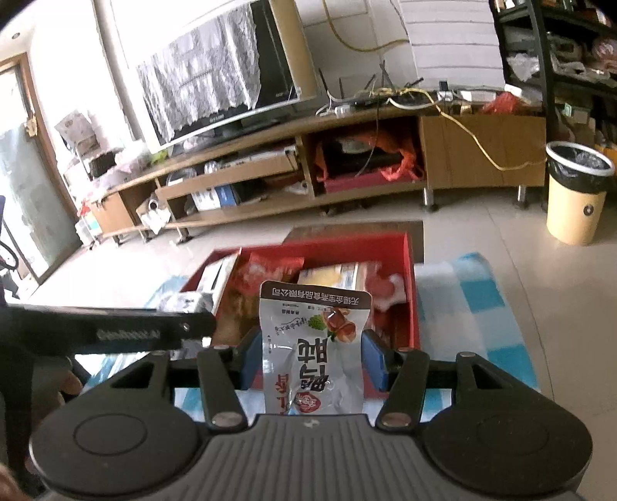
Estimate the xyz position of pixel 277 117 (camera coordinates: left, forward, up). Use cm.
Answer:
(14.7, 115.3, 67.2)

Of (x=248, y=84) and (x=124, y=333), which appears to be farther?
(x=248, y=84)

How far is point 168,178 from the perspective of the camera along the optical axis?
1126 millimetres

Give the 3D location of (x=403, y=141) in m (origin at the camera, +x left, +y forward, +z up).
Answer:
(-0.328, 0.917, 0.452)

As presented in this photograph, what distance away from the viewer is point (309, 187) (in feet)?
3.265

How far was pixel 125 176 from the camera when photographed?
4.116 feet

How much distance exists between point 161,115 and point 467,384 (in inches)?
58.57

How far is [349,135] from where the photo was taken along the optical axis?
91.6 cm

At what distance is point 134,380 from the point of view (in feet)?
0.227

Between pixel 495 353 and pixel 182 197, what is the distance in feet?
4.428

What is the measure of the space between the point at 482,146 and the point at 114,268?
1.818 metres

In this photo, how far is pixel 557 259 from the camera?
630mm

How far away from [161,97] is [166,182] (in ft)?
1.393

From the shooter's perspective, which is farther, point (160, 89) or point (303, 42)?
point (160, 89)

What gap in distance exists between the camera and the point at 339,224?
58.3 centimetres

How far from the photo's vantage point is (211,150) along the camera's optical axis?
101.7 centimetres

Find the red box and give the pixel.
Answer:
(409, 293)

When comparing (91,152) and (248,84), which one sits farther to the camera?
(91,152)
